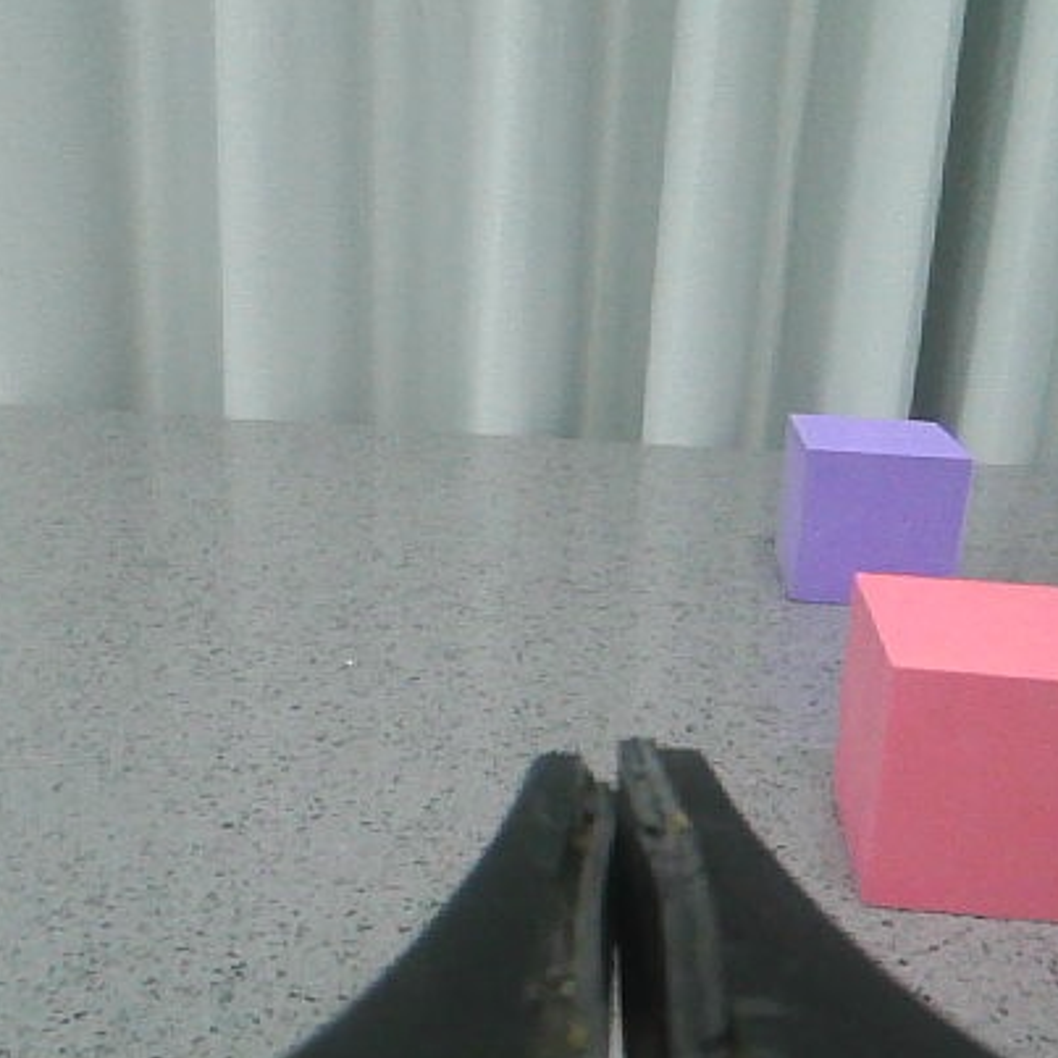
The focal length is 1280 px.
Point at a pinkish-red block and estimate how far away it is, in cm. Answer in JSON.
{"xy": [993, 746], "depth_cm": 28.5}
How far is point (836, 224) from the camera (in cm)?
70.1
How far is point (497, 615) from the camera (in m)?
0.458
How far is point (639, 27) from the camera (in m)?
0.689
